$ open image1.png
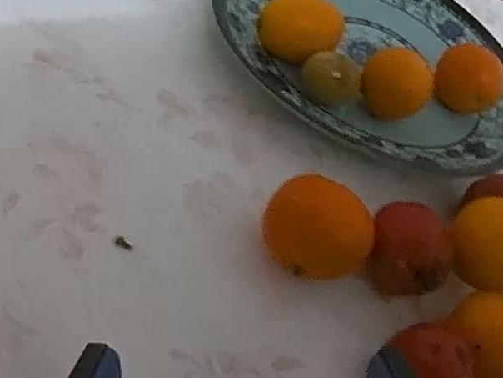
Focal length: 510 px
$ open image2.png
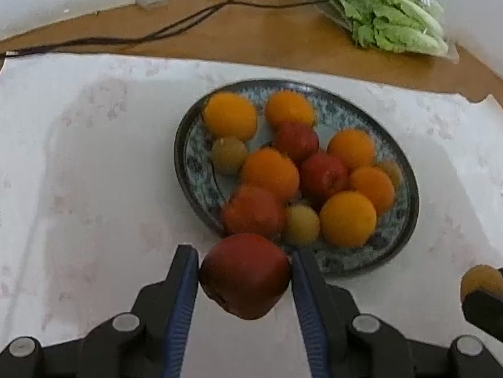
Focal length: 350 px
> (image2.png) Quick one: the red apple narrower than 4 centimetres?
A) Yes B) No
A) Yes
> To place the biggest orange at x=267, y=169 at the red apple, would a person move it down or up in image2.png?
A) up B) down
B) down
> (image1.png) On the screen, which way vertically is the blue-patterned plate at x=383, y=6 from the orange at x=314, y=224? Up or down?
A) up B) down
A) up
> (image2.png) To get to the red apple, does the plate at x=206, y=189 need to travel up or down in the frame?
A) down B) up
A) down
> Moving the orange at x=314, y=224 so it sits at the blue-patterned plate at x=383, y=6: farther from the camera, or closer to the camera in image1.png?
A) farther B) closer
A) farther
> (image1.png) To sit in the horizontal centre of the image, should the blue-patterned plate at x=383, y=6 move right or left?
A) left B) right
A) left
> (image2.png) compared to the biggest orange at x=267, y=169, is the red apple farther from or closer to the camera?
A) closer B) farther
A) closer
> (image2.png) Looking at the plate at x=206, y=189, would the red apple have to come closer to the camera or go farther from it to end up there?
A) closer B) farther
B) farther
